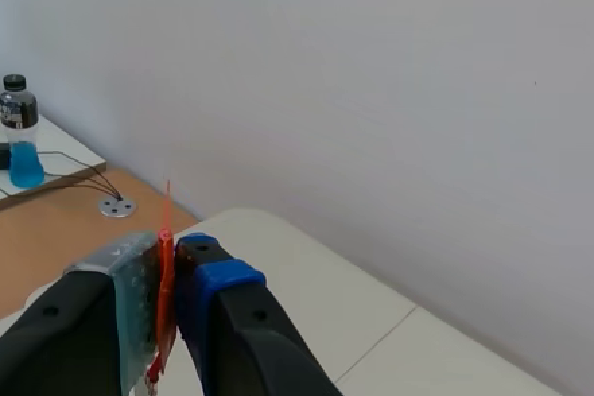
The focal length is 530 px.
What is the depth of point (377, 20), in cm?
65.0
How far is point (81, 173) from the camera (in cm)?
115.9
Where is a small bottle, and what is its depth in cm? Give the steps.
Position in the image: (18, 103)
Endpoints: (15, 74), (26, 188)
Span in the image = √((26 - 15)² + (188 - 74)²) = 115 px
Real span ≈ 23.3 cm
Depth = focal length × real span / span in the image = 530 × 23.3 / 115 = 107.4 cm
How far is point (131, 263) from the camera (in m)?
0.11
